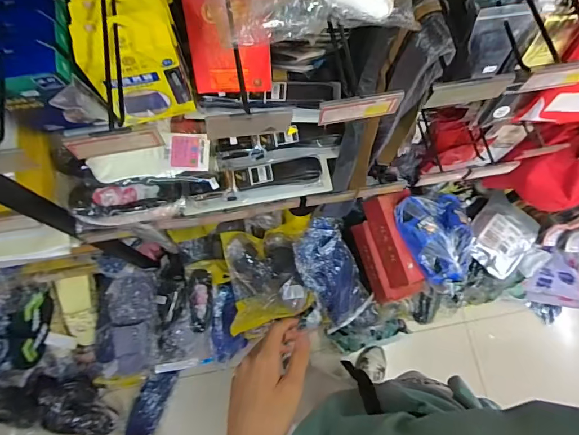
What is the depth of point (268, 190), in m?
0.755
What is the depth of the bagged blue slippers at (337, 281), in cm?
129.2
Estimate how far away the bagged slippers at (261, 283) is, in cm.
126.4
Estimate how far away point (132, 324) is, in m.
1.157
